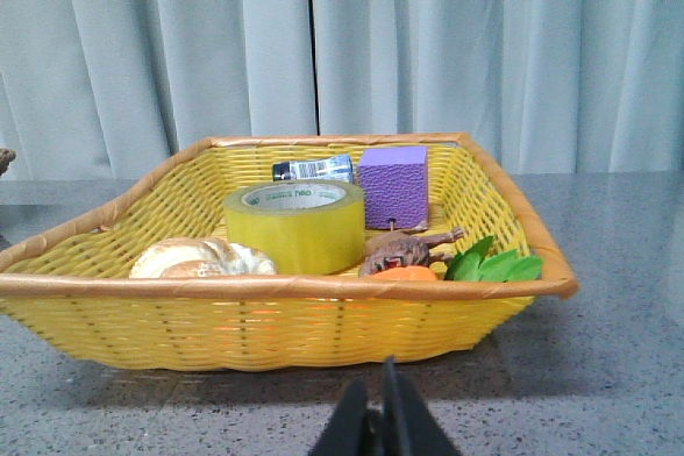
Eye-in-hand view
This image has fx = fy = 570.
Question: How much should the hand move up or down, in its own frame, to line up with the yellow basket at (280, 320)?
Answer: 0.047m down

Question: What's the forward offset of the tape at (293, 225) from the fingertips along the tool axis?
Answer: ~0.291m

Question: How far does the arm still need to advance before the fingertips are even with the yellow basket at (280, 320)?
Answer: ~0.144m

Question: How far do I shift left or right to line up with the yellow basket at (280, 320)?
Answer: 0.045m left

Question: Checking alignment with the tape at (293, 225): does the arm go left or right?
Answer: left

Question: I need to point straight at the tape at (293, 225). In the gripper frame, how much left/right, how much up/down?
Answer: 0.058m left, then 0.044m down

